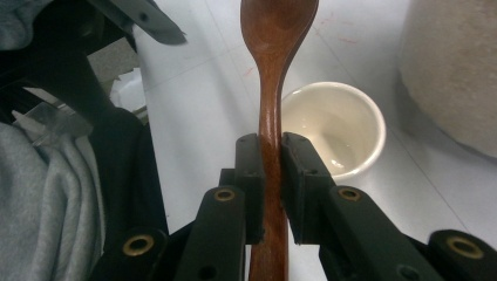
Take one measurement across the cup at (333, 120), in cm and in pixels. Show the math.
True size ≈ 6.1 cm
Edge pixels: (299, 89), (376, 160)
Apparent size = √((376 - 299)² + (160 - 89)²) = 105 px
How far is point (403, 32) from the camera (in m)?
0.18
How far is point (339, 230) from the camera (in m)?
0.06
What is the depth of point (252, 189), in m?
0.07
